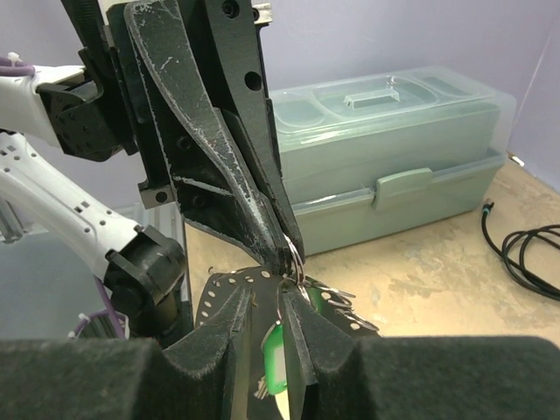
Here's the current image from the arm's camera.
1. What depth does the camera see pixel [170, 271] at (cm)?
43.7
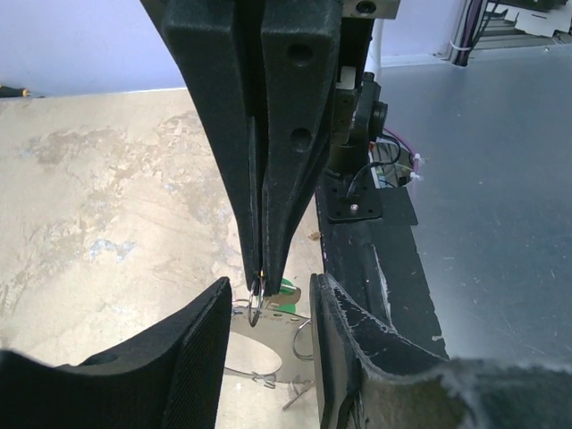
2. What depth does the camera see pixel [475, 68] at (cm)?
69.9
